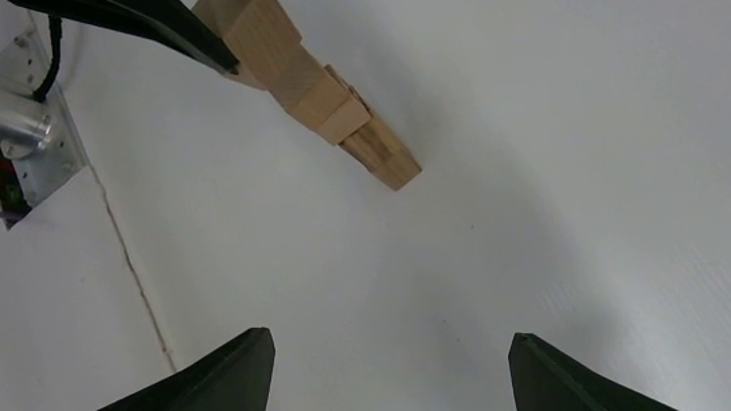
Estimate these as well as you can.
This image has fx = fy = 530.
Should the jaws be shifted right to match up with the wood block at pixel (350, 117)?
no
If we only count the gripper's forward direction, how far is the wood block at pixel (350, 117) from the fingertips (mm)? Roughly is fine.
about 196 mm
